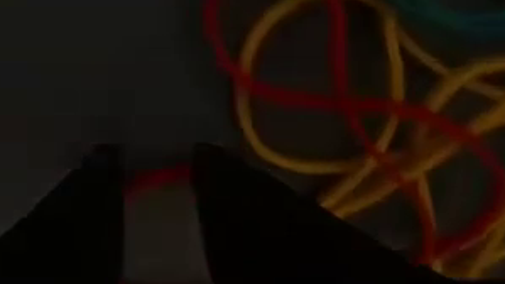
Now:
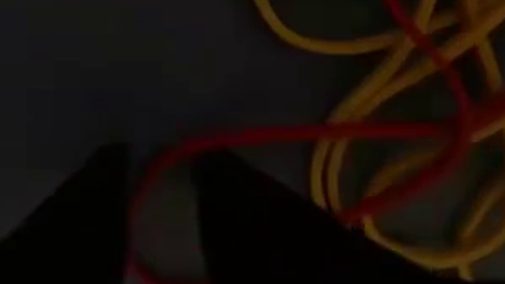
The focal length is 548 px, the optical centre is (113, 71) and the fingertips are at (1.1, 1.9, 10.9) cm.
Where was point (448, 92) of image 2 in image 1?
[405, 211]
